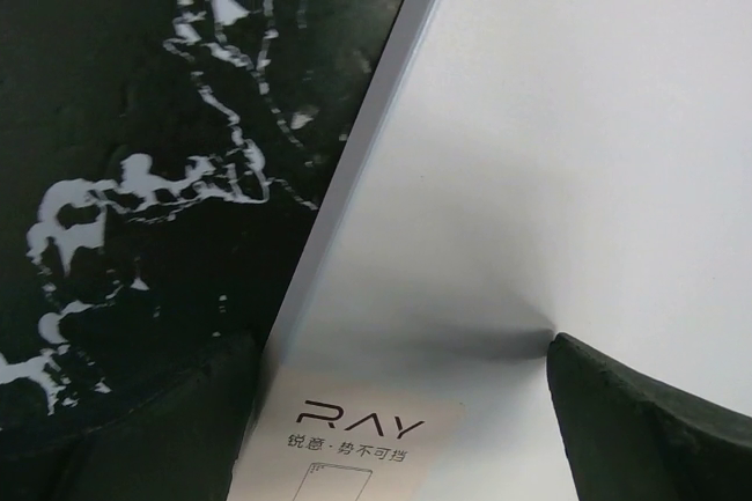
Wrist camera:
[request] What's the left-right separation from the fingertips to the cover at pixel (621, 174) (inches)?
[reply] right 2.3 inches
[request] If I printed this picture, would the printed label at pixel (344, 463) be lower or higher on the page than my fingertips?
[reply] lower
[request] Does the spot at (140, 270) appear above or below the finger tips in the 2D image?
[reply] above
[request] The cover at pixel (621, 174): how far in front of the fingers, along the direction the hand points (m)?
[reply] 0.026 meters
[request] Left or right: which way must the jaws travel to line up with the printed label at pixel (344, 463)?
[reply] left
